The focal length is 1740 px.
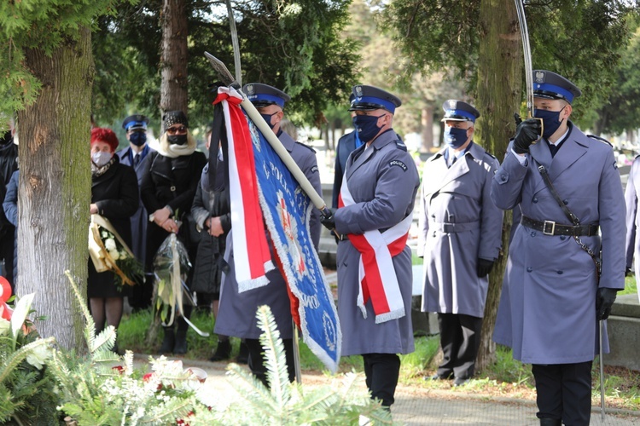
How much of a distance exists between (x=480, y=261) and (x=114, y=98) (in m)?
8.14

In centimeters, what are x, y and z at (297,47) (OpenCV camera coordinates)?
(-20, -148, 1554)

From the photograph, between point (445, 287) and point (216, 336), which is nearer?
point (445, 287)

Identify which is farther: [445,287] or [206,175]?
[445,287]

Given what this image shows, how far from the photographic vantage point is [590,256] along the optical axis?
936cm

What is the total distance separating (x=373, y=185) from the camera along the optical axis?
971 cm

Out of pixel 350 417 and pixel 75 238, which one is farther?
pixel 75 238

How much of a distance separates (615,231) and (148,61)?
9712 mm

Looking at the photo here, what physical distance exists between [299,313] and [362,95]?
234cm

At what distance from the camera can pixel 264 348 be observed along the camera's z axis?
4367mm

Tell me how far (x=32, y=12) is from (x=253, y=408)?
2.28m

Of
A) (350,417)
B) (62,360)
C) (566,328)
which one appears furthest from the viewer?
(566,328)

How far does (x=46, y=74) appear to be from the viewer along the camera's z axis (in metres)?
7.60

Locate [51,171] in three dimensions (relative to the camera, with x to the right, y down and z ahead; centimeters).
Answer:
(-120, -18, 775)

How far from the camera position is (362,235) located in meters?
9.60

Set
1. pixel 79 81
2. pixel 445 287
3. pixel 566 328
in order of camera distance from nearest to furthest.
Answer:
1. pixel 79 81
2. pixel 566 328
3. pixel 445 287

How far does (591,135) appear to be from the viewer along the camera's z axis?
9625 mm

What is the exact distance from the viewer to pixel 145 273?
1603 cm

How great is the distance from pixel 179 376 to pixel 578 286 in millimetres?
4051

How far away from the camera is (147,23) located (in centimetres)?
1759

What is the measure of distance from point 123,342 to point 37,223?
25.5ft

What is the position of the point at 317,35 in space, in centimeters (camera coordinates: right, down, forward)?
(-2, -156, 1526)

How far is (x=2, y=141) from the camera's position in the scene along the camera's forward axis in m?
15.7
